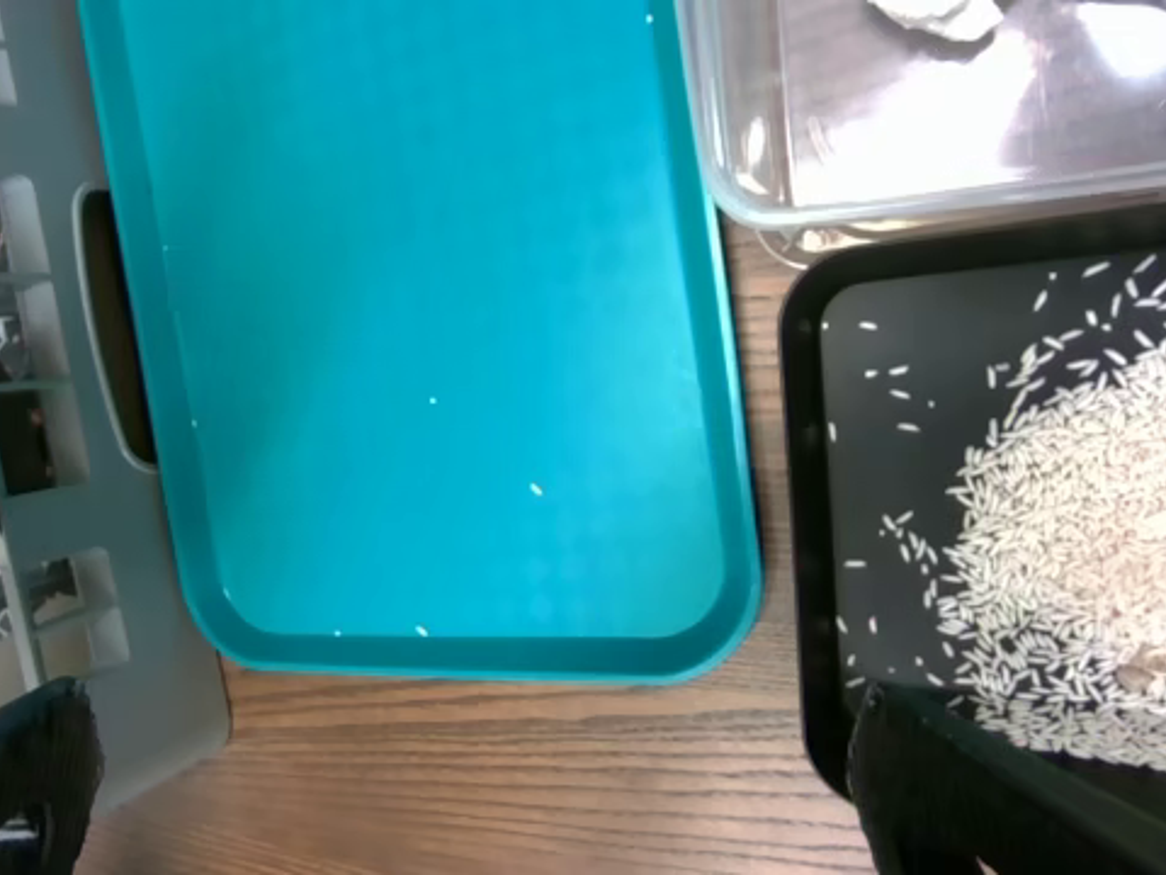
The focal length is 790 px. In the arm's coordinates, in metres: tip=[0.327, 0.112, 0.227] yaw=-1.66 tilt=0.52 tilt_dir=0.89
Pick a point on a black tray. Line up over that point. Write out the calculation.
Black tray: at (955, 319)
Where the gripper would land: (732, 453)
Gap right in the image ≈ 0.069 m
Gap up in the image ≈ 0.049 m
Image right, in the arm's axes = (cos(yaw), sin(yaw)) = (cos(-1.66), sin(-1.66)) = (-0.089, -0.996)
Image up, in the arm's axes = (-sin(yaw), cos(yaw)) = (0.996, -0.089)
Move = gap right × image right + gap up × image up = 0.069 × (-0.089, -0.996) + 0.049 × (0.996, -0.089) = (0.043, -0.073) m
Target = tip + move = (0.327, 0.112) + (0.043, -0.073) = (0.370, 0.039) m
Length of the move = √(0.043² + (-0.073)²) = 0.085 m
Already lined up (within 0.02 m)? 0.085 ≥ 0.02, so no
